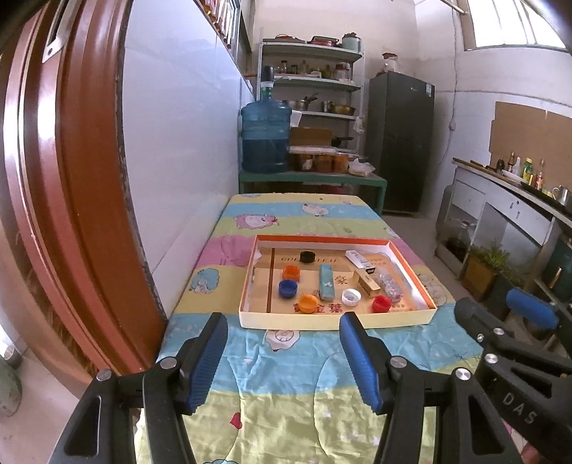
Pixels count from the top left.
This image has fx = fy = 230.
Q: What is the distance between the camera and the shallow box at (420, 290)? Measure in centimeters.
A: roughly 34.9 cm
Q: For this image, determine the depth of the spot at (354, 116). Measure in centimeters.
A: roughly 201.4 cm
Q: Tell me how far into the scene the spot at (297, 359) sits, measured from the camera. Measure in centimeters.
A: roughly 25.9 cm
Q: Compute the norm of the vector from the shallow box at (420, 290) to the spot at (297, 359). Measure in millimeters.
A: roughly 245 mm
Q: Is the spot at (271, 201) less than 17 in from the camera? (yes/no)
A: no
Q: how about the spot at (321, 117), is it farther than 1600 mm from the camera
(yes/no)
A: yes
